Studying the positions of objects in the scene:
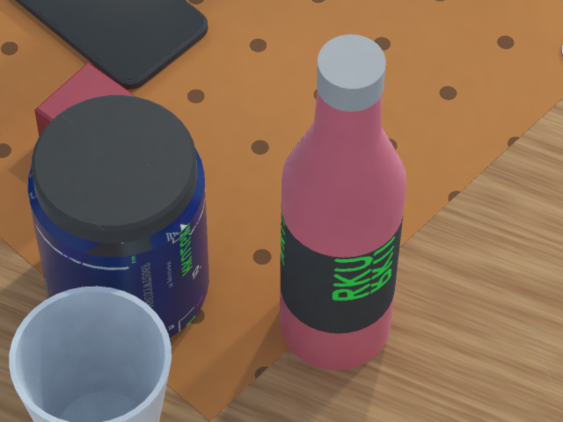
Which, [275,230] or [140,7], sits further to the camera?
[140,7]

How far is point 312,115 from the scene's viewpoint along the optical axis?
111.5 cm

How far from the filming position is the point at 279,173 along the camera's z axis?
109.3 centimetres

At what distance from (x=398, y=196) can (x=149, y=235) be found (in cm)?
12.5

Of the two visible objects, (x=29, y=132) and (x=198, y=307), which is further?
(x=29, y=132)

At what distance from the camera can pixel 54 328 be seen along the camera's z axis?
0.960m

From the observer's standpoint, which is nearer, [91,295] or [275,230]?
[91,295]

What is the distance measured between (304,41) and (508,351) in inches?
9.22

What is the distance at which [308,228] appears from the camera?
3.008ft

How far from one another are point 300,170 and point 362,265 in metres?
0.064

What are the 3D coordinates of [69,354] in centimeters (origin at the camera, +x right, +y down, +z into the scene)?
(-10.8, 7.3, 98.1)

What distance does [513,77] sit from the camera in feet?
3.711

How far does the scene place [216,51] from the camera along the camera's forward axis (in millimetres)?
1140

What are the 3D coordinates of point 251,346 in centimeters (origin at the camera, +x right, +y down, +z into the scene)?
(-1.6, 7.3, 103.2)

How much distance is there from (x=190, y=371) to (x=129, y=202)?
0.414 feet

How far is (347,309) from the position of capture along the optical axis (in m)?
0.971

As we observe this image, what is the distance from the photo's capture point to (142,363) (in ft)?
3.208
